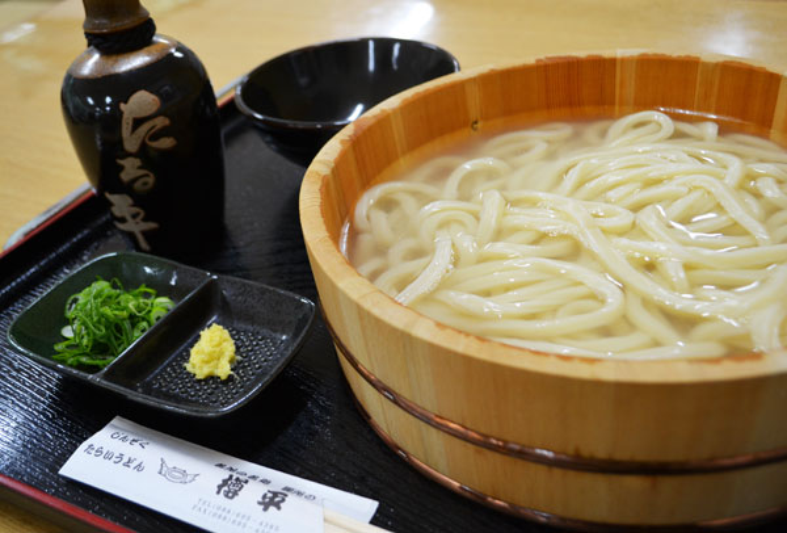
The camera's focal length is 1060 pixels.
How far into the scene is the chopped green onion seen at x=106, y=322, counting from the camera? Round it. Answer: about 19 inches
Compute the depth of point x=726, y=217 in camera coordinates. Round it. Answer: about 17 inches
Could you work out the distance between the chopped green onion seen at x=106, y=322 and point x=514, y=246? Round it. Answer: about 7 inches
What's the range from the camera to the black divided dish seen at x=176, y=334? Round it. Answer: about 19 inches
